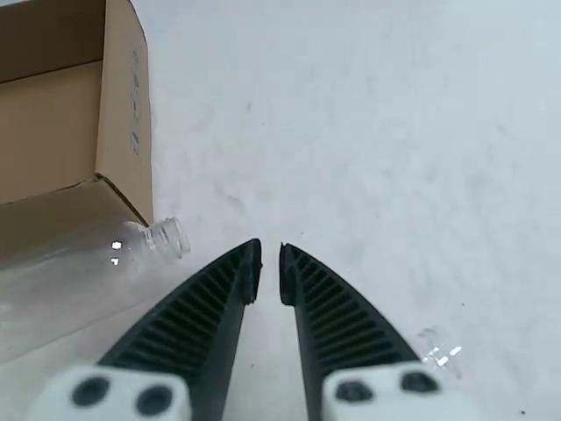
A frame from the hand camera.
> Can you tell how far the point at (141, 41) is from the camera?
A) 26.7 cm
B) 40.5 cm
A
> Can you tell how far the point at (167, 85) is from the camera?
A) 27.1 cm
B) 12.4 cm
A
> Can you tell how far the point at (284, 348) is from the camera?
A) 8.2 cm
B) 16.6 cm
B
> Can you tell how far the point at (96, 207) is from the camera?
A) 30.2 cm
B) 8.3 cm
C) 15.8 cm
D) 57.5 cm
C
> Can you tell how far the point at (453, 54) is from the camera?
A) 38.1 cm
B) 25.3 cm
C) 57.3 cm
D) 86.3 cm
B
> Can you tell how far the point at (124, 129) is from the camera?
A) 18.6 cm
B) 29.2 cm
A
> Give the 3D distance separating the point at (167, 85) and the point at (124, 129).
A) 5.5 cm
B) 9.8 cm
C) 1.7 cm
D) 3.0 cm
B
